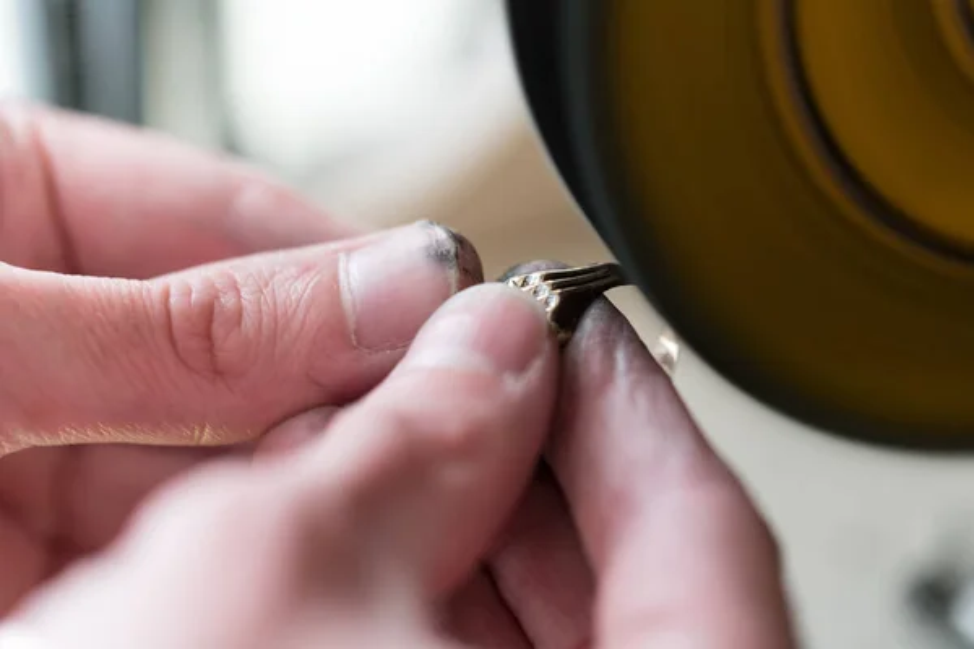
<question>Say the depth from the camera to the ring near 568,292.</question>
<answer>208 millimetres.</answer>
